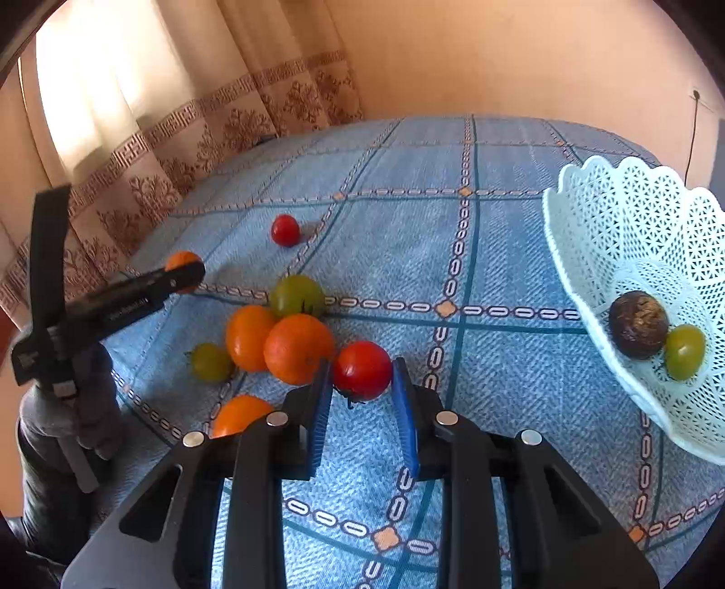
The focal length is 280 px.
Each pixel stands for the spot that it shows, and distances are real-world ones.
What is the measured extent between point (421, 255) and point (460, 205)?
6.9 cm

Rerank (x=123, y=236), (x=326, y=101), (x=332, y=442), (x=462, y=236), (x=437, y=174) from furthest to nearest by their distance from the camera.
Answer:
(x=326, y=101) > (x=123, y=236) > (x=437, y=174) > (x=462, y=236) > (x=332, y=442)

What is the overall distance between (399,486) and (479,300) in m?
0.113

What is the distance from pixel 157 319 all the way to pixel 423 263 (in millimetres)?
259

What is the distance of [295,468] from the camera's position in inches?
2.56

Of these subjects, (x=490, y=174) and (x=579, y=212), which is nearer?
(x=579, y=212)

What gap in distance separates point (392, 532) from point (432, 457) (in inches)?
2.60

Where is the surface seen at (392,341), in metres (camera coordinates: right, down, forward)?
(0.019, 0.025, 0.158)

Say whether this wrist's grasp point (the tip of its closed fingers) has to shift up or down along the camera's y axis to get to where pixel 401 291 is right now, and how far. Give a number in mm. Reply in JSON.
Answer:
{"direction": "up", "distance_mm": 40}

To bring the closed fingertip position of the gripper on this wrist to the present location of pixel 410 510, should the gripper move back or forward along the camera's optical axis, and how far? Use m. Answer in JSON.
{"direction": "back", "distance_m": 0.032}

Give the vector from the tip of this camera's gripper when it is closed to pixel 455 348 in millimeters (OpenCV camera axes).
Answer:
(51, -9, 14)

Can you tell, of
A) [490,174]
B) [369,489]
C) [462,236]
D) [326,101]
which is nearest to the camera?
[369,489]

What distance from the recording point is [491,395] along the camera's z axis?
12.1 centimetres

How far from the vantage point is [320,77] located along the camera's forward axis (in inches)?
32.47

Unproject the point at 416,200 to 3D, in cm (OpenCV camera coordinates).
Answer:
(5.1, -8.7, 23.6)

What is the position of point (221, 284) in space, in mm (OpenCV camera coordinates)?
(-127, -12, 236)

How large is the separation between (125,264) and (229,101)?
46.6cm

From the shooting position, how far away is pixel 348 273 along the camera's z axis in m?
0.202

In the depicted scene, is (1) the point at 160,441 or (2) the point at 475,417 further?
(1) the point at 160,441

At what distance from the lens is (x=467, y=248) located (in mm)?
183

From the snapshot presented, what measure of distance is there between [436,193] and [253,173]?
0.308 metres

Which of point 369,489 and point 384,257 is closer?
point 369,489

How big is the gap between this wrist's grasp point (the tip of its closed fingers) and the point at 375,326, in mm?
44

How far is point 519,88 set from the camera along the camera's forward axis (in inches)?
26.22

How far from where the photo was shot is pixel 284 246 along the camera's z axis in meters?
0.243

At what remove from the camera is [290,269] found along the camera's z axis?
0.222 metres

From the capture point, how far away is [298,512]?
0.107 metres
